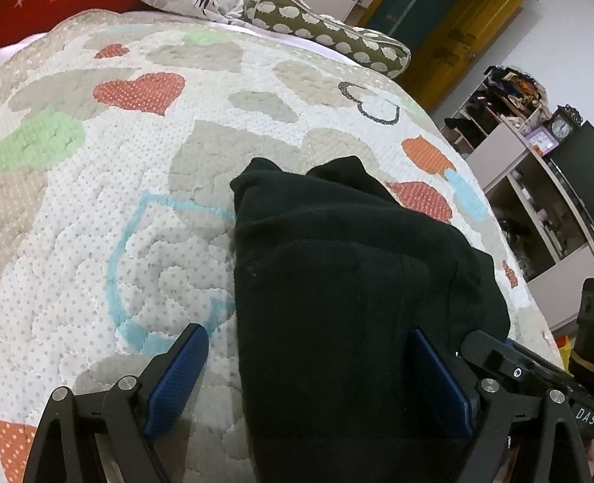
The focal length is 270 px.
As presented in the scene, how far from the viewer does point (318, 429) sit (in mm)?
79

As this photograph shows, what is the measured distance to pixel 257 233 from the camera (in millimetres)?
116

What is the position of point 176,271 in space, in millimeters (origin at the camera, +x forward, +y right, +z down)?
(120, -58, 14)

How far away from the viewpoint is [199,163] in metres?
0.164

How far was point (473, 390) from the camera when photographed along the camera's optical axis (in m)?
0.061

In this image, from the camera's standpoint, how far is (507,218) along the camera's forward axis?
126.8cm

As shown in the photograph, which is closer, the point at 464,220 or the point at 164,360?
the point at 164,360

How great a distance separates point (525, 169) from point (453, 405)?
5.437 feet

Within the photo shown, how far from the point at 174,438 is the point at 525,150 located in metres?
1.710

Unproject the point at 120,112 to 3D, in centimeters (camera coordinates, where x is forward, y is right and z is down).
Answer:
(16.5, -14.1, -10.5)

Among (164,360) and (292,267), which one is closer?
(164,360)

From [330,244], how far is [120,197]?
11.8 cm

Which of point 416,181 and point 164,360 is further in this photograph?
point 416,181

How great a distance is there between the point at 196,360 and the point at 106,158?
13.8cm

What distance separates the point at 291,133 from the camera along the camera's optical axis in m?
0.226

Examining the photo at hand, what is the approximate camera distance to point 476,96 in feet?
5.113

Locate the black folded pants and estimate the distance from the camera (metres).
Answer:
(334, 305), 0.096 metres

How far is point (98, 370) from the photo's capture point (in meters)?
0.078
